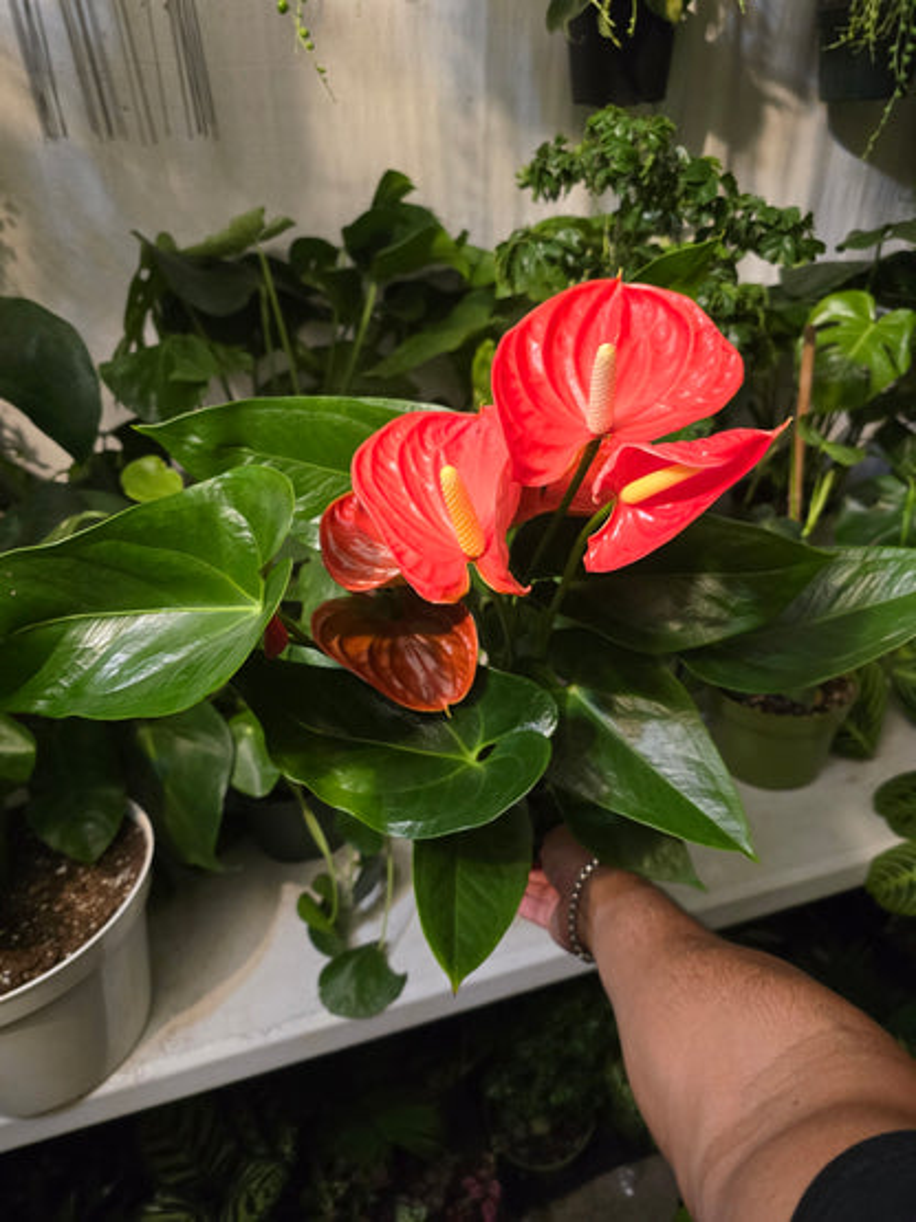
Of the glossy green leaf near (404, 747) and the red anthurium flower near (606, 375), which has the smaller depth?
The red anthurium flower.

Is the beaded bracelet near (575, 910) farther from the camera than the green plastic pot near (773, 740), or is it the other way around?
The green plastic pot.

